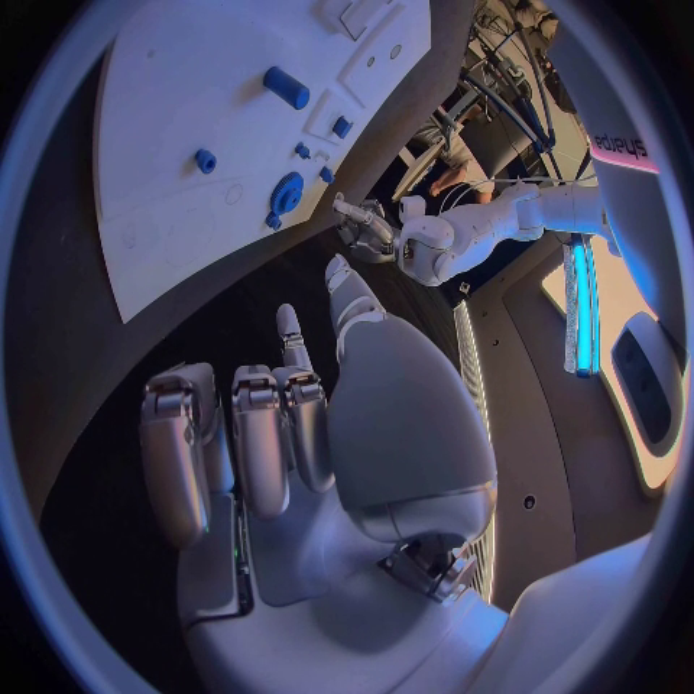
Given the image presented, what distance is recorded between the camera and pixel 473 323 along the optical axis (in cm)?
224.6

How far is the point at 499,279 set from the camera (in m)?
2.260

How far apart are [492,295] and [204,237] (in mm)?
3076

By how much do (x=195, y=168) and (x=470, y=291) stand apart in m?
3.301

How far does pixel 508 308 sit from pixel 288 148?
8.612 ft

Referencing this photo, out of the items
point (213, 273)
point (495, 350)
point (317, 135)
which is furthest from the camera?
point (495, 350)

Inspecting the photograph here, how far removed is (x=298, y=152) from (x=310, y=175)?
0.082 m

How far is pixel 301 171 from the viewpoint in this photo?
0.249 m

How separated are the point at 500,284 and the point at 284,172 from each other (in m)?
3.102

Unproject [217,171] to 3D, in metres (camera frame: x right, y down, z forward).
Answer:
(-0.112, -0.126, 0.127)

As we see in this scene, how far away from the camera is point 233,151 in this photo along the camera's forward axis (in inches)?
4.88

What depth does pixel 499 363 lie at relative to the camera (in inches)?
60.34

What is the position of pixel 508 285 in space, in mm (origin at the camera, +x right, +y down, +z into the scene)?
(2255, -661, 2021)

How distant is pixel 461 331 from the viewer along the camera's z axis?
2333 millimetres

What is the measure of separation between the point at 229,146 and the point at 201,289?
19.6 cm

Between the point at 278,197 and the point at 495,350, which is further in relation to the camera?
the point at 495,350

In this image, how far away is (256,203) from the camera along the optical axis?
22.1cm

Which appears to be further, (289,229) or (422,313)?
(422,313)

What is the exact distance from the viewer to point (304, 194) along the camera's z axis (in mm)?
313

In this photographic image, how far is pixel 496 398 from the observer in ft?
4.450

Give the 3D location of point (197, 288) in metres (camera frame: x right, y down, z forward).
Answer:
(-0.217, -0.070, 0.241)

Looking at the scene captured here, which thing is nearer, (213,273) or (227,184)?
(227,184)

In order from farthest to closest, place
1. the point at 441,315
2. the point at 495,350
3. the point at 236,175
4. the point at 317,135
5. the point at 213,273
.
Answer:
the point at 441,315
the point at 495,350
the point at 213,273
the point at 317,135
the point at 236,175
